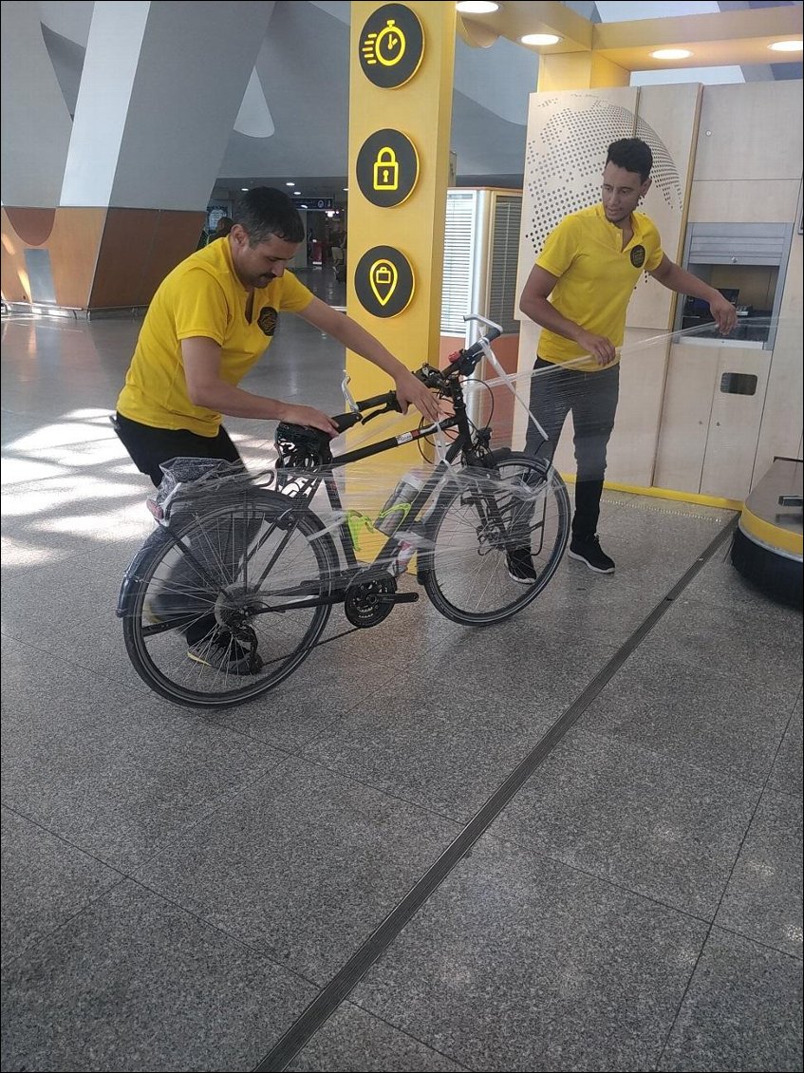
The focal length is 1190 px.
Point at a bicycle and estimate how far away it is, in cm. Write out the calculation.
Location: (300, 566)
Edges: (123, 627), (551, 469)
Size in the image = √((551 - 123)² + (627 - 469)²) = 456 px
Real size ≈ 167.4 cm
Distance = focal length × real size / size in the image = 1190 × 167.4 / 456 = 436.9 cm
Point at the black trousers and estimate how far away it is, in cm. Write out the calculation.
Location: (207, 539)
Edges: (166, 428), (214, 634)
Size in the image = √((214 - 166)² + (634 - 428)²) = 212 px
Real size ≈ 66.9 cm
Distance = focal length × real size / size in the image = 1190 × 66.9 / 212 = 375.5 cm
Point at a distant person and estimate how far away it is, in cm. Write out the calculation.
Location: (595, 330)
Edges: (528, 582), (630, 138)
Size in the image = √((630 - 528)² + (582 - 138)²) = 456 px
Real size ≈ 177.5 cm
Distance = focal length × real size / size in the image = 1190 × 177.5 / 456 = 463.2 cm
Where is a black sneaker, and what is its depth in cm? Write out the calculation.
Location: (225, 653)
Edges: (191, 645), (262, 665)
Size in the image = √((262 - 191)² + (665 - 645)²) = 74 px
Real size ≈ 29.1 cm
Distance = focal length × real size / size in the image = 1190 × 29.1 / 74 = 468.0 cm
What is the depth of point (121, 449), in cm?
344.7
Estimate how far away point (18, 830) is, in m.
6.32
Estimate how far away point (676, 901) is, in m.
6.01
